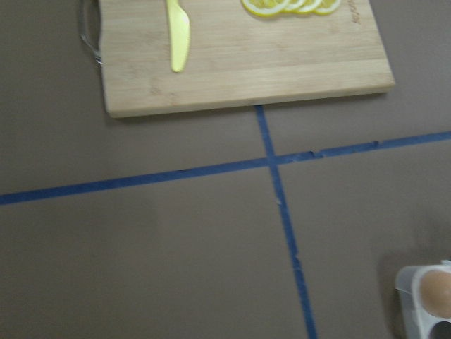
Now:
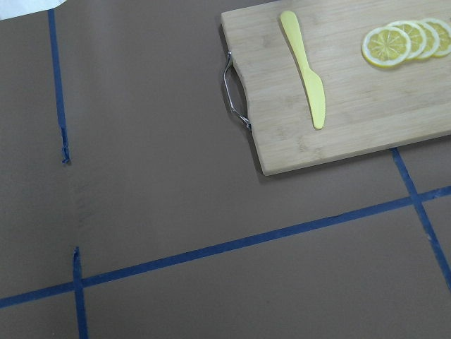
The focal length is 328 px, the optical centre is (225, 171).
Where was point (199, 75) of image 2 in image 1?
out of view
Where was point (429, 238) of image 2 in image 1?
[278, 202]
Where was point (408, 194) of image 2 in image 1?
[265, 155]
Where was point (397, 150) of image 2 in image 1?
[262, 107]
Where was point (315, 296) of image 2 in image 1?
[143, 255]
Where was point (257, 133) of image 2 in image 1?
[105, 67]
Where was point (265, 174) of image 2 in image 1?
[110, 115]
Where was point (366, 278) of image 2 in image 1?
[203, 239]
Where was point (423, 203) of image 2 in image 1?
[279, 166]
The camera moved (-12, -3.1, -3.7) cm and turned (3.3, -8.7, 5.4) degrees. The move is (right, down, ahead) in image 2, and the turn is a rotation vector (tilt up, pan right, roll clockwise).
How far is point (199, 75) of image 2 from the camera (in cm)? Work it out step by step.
In image 1: out of view, so can't triangulate
Depth by eye: about 44.5 cm
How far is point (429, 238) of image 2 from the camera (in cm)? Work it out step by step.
In image 1: (278, 202)
Lens distortion: small
Corrected for the turn = (278, 202) rotated by (-3.3, 8.7, -5.4) degrees = (335, 215)
Shift in x = 335 - 429 = -94 px
Pixels from centre = 335 - 225 = 110 px
Depth = (focal length * move right - pixels from centre * move ahead) / shift = (328 * (-12) - 110 * (-3.7)) / (-94) = (-3936 - (-407)) / (-94) = -3529 / (-94) = 37.5 cm
